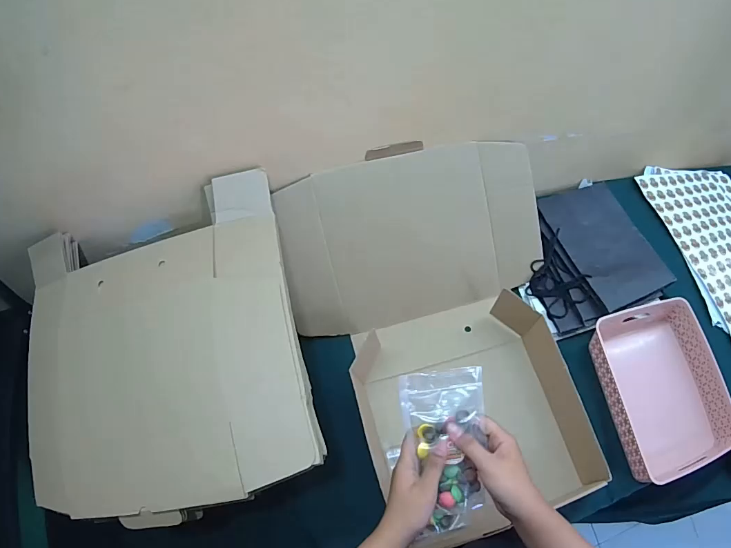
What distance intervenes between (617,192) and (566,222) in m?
0.212

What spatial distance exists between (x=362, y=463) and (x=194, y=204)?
0.528 meters

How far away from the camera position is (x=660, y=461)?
0.523 m

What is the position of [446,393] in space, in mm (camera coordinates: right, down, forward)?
(88, 134, 457)

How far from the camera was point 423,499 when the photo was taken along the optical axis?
0.397m

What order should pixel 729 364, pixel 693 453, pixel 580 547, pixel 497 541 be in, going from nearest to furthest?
pixel 580 547, pixel 497 541, pixel 693 453, pixel 729 364

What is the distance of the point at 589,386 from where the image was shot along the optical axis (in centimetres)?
67.6

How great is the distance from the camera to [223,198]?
0.650 meters

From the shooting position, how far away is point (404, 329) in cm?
77.3

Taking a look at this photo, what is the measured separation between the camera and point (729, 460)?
1.651ft

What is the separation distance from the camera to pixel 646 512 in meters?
0.567

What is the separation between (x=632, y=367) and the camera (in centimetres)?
62.3

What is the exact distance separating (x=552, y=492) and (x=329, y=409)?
399mm

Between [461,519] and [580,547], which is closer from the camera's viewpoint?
[580,547]

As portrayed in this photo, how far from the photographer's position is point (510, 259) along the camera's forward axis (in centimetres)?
77.6

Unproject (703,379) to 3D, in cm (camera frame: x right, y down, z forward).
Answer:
(63.8, 20.5, 60.2)

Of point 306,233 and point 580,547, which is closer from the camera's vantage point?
point 580,547

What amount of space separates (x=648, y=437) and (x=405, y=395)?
0.455 m

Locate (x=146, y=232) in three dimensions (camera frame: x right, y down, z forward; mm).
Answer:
(-417, -77, 719)

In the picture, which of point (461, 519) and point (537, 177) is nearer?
point (461, 519)

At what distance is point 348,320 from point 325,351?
0.071 metres

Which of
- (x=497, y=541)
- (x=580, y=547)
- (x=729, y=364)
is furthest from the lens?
(x=729, y=364)

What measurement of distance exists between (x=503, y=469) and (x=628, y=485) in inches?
15.21
